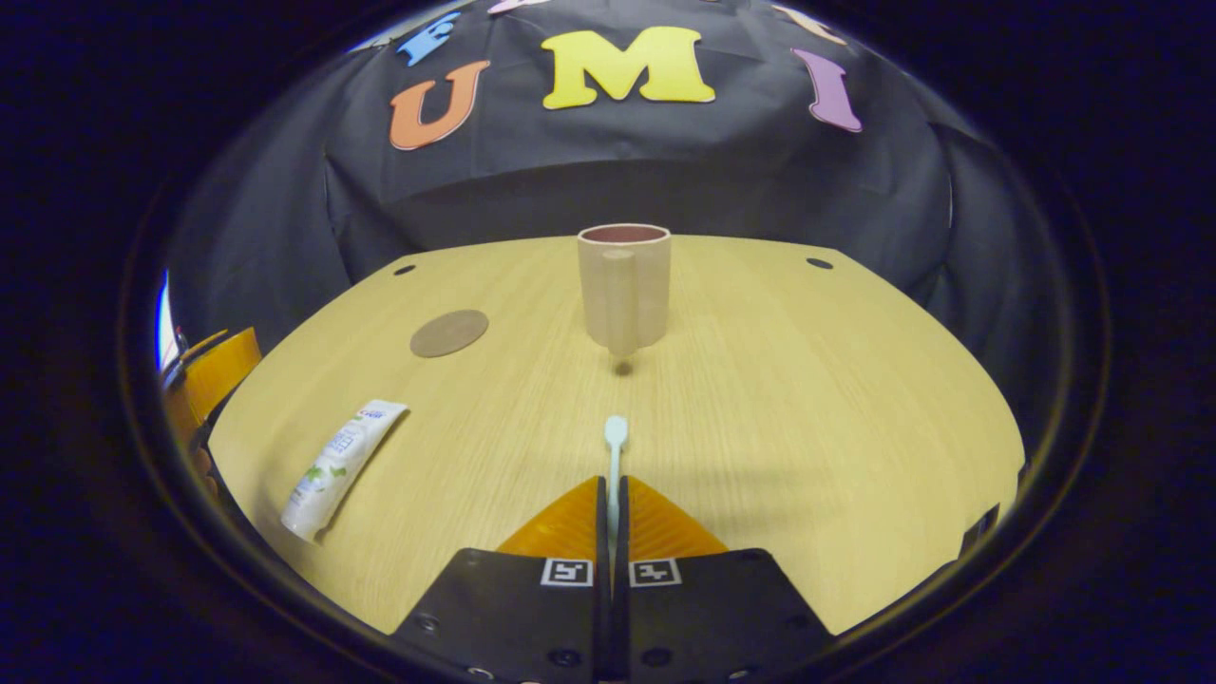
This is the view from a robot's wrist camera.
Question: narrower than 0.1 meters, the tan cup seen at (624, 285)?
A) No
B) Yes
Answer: B)

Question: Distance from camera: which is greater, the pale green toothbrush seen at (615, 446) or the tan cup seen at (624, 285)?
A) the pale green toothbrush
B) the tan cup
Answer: B)

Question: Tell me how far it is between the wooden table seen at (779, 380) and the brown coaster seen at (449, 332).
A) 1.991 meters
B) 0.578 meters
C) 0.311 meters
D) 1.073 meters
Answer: C)

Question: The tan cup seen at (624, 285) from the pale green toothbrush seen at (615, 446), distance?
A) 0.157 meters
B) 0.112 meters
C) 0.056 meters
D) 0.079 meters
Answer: B)

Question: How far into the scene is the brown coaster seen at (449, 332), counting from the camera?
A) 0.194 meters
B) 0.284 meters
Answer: B)

